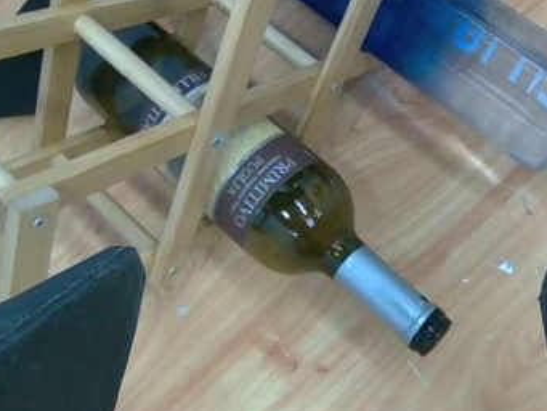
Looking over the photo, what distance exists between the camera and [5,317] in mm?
107

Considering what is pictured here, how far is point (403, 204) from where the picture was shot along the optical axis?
0.492m

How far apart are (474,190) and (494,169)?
0.070 feet

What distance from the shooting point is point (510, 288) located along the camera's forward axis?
18.08 inches

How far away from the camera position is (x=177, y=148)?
358mm

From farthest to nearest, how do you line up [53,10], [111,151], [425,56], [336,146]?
[336,146] → [425,56] → [53,10] → [111,151]

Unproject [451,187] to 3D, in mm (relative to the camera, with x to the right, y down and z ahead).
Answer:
(128, -13, 485)

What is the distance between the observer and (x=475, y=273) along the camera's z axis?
0.468m

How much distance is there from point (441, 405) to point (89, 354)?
0.374 metres

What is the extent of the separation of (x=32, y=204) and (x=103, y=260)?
16.5cm

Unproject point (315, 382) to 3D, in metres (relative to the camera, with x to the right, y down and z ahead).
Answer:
(0.030, 0.122, 0.480)

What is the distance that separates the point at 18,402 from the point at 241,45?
0.803 feet

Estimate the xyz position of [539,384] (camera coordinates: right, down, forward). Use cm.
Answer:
(17.5, 11.7, 44.1)

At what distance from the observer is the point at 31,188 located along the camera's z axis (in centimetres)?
29.7

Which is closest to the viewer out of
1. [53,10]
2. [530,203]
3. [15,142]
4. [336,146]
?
[53,10]

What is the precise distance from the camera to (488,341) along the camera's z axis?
456 mm

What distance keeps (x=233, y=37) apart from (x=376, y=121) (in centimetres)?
21.5

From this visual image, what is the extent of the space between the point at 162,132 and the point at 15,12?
1.133 feet

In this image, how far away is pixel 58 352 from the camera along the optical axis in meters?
0.112

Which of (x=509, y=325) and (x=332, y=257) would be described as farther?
(x=509, y=325)

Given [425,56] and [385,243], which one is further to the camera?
[385,243]

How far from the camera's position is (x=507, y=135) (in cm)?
40.8

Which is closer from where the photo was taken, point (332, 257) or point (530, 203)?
point (332, 257)
